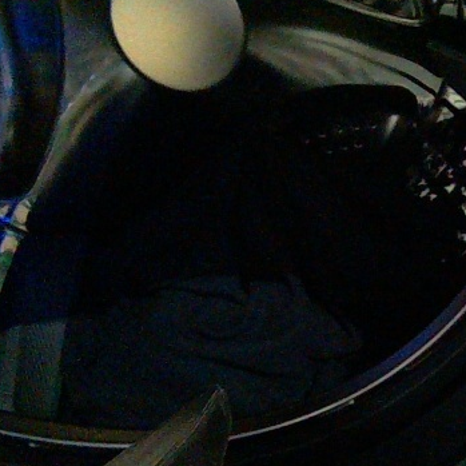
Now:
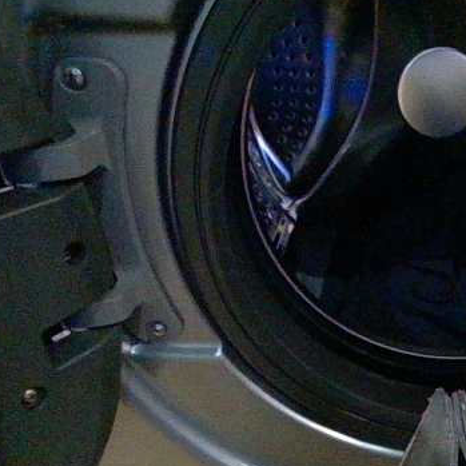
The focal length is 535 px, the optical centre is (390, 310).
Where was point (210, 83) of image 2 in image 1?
out of view
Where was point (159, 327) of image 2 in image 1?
out of view
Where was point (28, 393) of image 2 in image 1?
out of view
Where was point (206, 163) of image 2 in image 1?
out of view
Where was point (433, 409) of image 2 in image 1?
on the gripper
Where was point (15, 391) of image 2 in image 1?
out of view
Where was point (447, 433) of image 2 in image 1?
on the gripper
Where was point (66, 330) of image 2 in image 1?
out of view
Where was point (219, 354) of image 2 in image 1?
out of view
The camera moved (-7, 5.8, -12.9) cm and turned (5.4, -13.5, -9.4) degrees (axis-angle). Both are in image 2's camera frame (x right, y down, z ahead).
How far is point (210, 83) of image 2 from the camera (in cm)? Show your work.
Same point in image 1: out of view, so can't triangulate
Depth ≈ 25.1 cm
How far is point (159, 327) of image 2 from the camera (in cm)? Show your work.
Same point in image 1: out of view, so can't triangulate
Depth ≈ 32.7 cm
